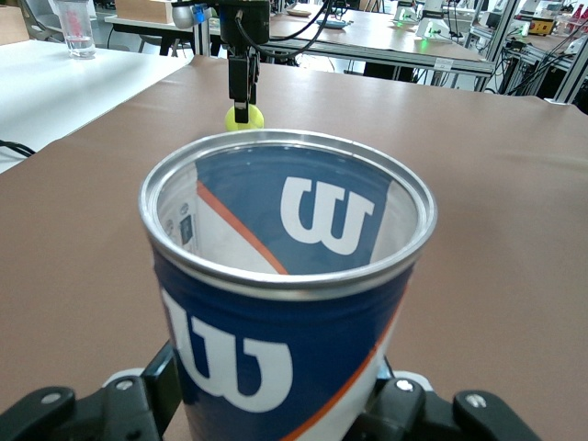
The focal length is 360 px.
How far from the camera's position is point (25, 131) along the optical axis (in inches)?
23.13

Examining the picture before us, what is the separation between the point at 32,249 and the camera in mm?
357

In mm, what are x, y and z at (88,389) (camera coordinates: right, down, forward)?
(-146, 116, 248)

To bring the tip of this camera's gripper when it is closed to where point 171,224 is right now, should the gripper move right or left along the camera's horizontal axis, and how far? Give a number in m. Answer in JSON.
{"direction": "left", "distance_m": 0.030}

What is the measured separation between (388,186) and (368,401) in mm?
73

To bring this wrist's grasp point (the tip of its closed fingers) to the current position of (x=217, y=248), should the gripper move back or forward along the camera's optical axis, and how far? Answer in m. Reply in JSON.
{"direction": "back", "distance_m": 0.027}

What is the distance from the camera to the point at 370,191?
0.423ft

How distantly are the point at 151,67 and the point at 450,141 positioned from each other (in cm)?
83.4

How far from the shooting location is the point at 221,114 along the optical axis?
73.0cm

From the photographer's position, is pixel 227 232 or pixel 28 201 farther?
pixel 28 201

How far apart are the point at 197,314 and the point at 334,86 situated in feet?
3.314

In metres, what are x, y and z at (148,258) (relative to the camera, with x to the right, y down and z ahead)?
(-0.151, 0.035, 0.361)

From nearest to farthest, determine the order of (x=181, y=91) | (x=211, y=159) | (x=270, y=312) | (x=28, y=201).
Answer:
1. (x=270, y=312)
2. (x=211, y=159)
3. (x=28, y=201)
4. (x=181, y=91)

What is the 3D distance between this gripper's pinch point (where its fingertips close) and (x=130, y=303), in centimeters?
20.1

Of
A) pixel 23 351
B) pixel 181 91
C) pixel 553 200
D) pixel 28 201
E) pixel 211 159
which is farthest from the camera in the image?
pixel 181 91

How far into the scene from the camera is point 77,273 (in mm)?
335

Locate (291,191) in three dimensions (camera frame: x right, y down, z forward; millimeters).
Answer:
(-2, -13, 141)

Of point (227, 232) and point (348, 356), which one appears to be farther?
point (227, 232)

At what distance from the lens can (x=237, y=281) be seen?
0.081 meters

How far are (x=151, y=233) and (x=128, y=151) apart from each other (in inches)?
21.08

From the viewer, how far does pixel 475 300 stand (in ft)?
1.156

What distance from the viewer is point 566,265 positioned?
0.414m

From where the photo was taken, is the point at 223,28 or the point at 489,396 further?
the point at 223,28

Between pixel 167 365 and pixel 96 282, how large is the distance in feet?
0.794

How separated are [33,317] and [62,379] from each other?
0.239ft

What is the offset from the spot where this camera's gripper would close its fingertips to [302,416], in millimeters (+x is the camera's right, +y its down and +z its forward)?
(12, -7, -63)

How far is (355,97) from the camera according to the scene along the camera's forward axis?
92.0 centimetres
